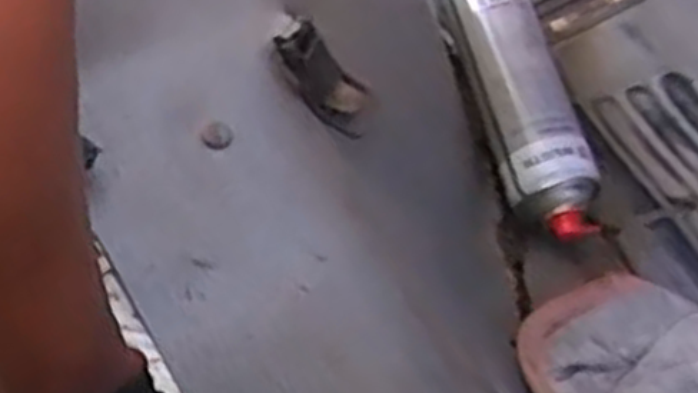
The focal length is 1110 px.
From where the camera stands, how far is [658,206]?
835 mm

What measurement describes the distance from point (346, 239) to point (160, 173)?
10.1 cm

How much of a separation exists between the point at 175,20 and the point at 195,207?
0.115 meters

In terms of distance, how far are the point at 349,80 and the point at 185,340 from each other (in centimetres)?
21.4

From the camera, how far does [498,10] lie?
2.738ft

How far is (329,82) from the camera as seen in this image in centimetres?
65.1

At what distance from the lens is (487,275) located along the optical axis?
2.502 ft

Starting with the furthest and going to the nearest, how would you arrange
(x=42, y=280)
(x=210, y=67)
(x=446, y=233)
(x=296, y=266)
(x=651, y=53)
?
1. (x=651, y=53)
2. (x=446, y=233)
3. (x=210, y=67)
4. (x=296, y=266)
5. (x=42, y=280)

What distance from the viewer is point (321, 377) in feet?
1.659

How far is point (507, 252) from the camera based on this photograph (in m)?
0.809

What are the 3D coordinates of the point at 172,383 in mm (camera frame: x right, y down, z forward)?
(-80, 85, 498)

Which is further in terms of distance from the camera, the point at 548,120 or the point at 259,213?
the point at 548,120

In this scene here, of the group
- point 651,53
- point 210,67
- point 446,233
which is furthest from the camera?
point 651,53

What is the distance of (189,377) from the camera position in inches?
19.69

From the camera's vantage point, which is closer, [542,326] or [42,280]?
[42,280]

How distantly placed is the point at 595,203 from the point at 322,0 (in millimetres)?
301

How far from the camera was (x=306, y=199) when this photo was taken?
1.843 ft

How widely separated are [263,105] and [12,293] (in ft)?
0.836

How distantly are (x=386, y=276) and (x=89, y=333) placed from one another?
19.1 centimetres

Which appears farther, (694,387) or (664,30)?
(664,30)

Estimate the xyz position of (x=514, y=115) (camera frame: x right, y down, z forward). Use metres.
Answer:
(0.119, -0.059, 0.814)

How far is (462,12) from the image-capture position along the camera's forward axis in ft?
2.772

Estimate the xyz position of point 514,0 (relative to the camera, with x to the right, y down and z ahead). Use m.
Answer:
(0.121, -0.145, 0.835)
